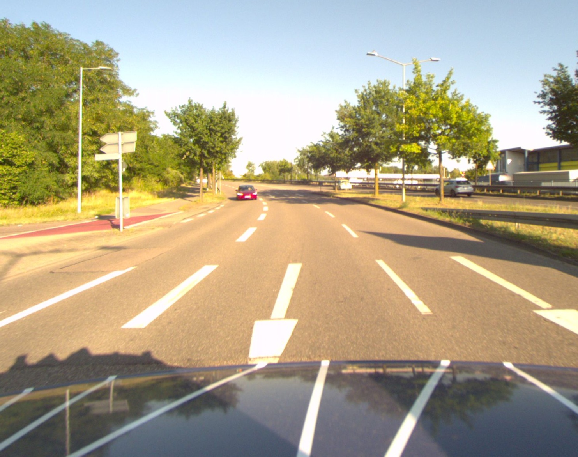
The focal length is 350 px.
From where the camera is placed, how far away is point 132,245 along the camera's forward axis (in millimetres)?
10924

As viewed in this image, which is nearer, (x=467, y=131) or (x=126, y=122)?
(x=467, y=131)

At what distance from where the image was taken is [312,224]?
570 inches

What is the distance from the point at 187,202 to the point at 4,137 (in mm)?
11882

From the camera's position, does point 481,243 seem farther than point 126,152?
No

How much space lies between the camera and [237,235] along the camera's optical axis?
12.2 meters

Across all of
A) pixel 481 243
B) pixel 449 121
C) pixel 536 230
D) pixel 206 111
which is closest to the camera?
pixel 536 230

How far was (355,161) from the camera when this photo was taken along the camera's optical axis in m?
31.3

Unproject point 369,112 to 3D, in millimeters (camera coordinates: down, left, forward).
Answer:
(-9091, -6452, 26565)

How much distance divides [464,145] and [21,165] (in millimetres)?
24990

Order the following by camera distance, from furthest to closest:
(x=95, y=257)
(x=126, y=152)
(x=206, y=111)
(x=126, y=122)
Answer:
1. (x=126, y=122)
2. (x=206, y=111)
3. (x=126, y=152)
4. (x=95, y=257)

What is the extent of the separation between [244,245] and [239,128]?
21.8 meters

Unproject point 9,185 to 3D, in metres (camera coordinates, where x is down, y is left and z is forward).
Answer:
(-2.51, 15.31, 21.43)

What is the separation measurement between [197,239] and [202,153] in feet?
56.5

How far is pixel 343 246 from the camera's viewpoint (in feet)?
30.8

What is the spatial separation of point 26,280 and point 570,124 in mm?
26498

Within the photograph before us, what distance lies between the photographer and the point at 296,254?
872 centimetres

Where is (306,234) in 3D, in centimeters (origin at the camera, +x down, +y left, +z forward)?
(18, -64, 1164)

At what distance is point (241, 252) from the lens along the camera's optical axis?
30.1 feet

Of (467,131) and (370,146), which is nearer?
(467,131)

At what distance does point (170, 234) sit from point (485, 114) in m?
16.6

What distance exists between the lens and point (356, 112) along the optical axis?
30.1 meters

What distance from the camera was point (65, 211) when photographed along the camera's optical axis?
2231 centimetres
